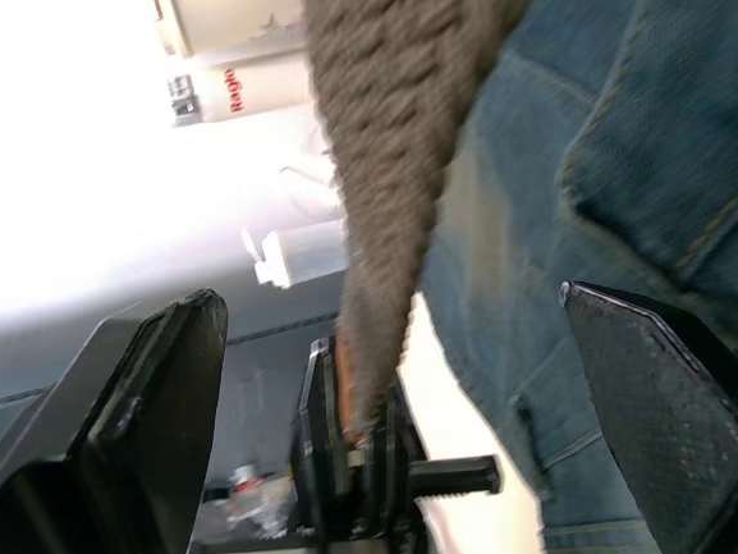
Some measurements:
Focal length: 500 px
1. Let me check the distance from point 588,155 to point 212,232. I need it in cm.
Approximately 83.2 cm
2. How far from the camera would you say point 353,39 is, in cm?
Approximately 6.5 cm
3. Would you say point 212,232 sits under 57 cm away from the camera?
No
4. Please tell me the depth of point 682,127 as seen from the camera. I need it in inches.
Approximately 4.4 in
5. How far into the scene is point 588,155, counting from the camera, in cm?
Approximately 14.9 cm
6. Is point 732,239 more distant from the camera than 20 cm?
No
